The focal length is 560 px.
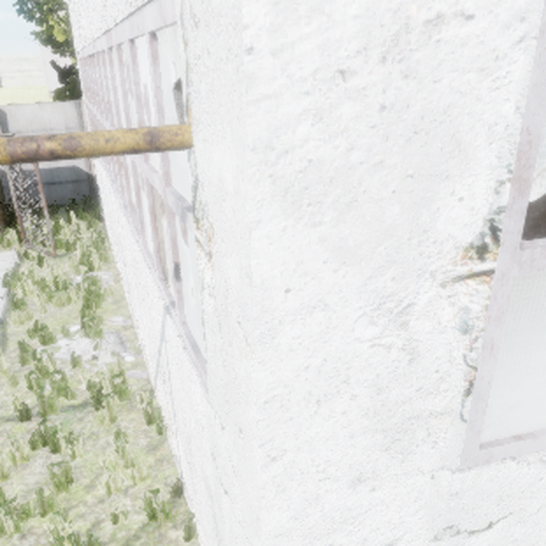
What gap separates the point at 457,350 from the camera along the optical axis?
285 centimetres

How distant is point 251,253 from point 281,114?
0.52 meters

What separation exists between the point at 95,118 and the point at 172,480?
10038 mm

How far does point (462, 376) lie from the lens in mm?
2924

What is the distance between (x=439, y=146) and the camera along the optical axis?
97.0 inches

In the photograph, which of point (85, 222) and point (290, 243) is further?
point (85, 222)

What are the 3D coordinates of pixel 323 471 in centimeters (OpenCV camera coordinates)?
(27, 105, 283)

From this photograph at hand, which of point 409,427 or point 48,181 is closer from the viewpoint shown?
point 409,427

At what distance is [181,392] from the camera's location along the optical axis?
17.7 feet

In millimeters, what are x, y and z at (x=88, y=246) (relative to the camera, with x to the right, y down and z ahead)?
(-5213, -654, 15975)

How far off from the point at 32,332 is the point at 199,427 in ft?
26.2

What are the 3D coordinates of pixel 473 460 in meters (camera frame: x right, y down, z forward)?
(1.18, 1.11, 3.22)

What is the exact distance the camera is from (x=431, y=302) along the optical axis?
2.70 m

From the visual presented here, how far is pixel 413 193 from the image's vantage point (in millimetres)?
2494

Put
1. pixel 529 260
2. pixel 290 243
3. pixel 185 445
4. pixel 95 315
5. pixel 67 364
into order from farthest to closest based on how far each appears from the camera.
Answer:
pixel 95 315 > pixel 67 364 > pixel 185 445 > pixel 529 260 > pixel 290 243

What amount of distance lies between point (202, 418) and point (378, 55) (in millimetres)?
2943

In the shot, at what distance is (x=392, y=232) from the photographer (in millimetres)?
2516

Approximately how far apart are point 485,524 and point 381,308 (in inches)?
72.0

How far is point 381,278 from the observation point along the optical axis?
2572mm

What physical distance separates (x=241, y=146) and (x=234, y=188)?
0.22 metres

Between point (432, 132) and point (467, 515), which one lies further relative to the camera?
point (467, 515)

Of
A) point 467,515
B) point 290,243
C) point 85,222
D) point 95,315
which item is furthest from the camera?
point 85,222

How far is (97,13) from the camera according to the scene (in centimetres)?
794
